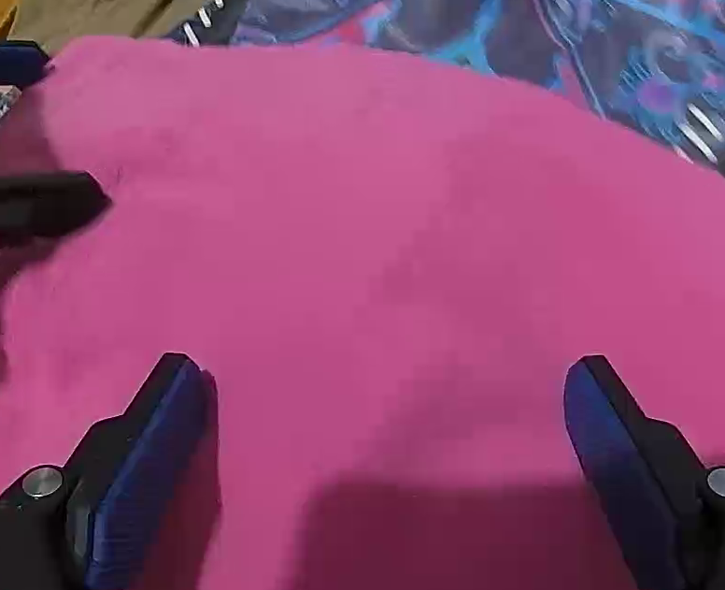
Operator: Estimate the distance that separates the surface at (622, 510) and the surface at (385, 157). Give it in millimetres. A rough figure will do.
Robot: 104
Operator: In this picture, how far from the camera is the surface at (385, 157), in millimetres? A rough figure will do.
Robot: 149
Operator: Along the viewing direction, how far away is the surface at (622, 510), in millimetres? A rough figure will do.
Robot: 82
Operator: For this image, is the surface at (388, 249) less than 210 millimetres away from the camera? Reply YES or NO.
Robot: YES
